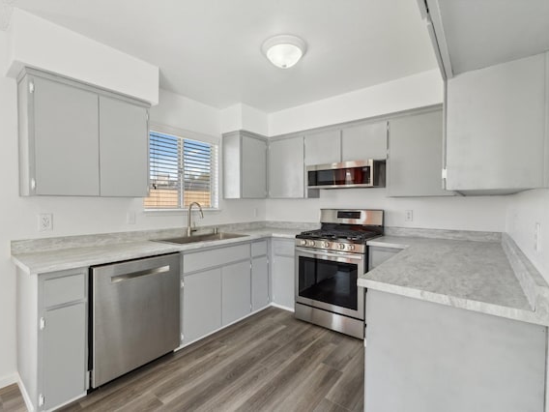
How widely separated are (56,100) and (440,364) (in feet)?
9.19

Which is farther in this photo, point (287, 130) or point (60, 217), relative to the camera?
point (287, 130)

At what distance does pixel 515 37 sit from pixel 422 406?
1.50m

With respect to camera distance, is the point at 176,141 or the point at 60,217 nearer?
the point at 60,217

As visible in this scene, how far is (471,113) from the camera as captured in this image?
4.00 feet

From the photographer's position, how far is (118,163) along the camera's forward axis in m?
2.33

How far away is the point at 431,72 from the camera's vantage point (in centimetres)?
254

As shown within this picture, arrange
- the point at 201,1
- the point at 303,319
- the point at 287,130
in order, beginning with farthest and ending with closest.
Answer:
1. the point at 287,130
2. the point at 303,319
3. the point at 201,1

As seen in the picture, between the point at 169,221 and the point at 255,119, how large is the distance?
1717mm

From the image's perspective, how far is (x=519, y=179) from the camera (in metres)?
1.07

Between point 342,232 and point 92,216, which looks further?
point 342,232

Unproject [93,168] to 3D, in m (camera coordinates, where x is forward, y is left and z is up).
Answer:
(2.18, 1.43, 0.29)

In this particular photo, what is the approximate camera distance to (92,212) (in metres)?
2.45

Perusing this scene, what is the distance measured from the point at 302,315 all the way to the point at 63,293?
2.21 m

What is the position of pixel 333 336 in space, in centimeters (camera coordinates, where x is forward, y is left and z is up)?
(274, -61, -132)

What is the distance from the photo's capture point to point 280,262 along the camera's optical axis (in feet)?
11.1

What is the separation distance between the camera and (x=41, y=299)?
5.57ft

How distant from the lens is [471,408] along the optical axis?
1.04 m

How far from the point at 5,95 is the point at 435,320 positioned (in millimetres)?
3086

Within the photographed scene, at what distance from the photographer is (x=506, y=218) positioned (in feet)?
7.77

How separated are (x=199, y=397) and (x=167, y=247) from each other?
45.6 inches

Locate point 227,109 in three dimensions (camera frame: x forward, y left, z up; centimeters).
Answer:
(357, 61, 126)

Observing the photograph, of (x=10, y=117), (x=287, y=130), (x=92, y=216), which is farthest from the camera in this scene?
(x=287, y=130)
